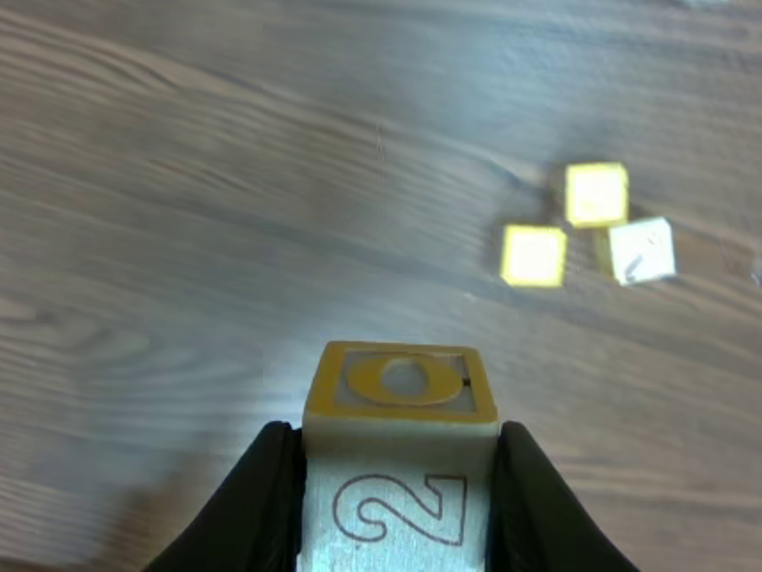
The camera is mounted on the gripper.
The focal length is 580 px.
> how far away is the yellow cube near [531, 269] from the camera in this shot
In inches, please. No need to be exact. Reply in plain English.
Judging by eye, the yellow cube near [531, 269] is 12 inches from the camera.
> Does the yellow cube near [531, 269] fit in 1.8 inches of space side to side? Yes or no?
yes
